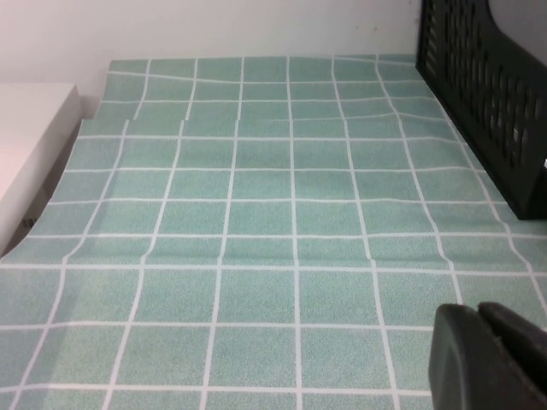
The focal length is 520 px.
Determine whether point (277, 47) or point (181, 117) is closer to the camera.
Point (181, 117) is nearer the lens.
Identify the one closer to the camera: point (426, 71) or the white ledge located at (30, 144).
The closer one is the white ledge located at (30, 144).
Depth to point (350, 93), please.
The camera is 0.539 metres from point (350, 93).
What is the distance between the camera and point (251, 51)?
About 0.589 metres.
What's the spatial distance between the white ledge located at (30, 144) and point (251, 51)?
Straight line: 0.257 metres.
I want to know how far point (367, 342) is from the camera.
I'd say 0.298 metres.
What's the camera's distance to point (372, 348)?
It's about 0.294 metres away.
